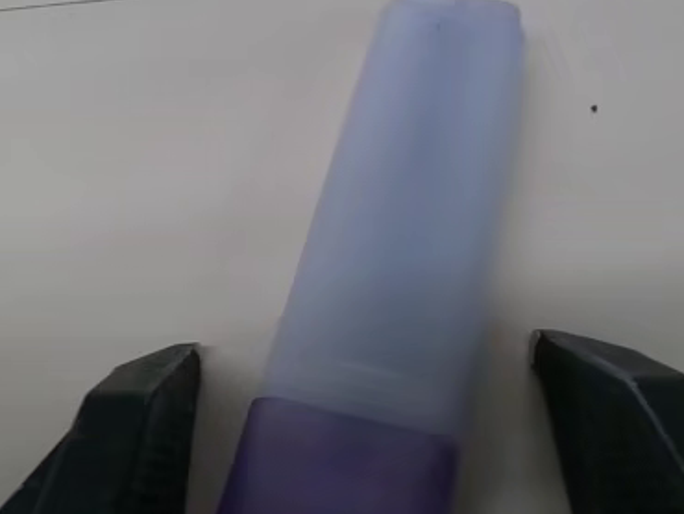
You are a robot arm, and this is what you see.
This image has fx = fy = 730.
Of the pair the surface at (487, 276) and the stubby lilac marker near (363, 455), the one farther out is the surface at (487, 276).
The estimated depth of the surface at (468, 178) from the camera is 11.3 centimeters.
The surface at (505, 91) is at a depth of 12.5 centimeters.
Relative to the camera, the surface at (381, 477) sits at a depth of 8.2 centimeters.
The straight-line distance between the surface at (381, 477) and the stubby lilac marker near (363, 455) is 0.3 centimeters.
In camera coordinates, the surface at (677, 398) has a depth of 7.4 centimeters.
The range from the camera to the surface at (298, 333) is 9.3 centimeters.
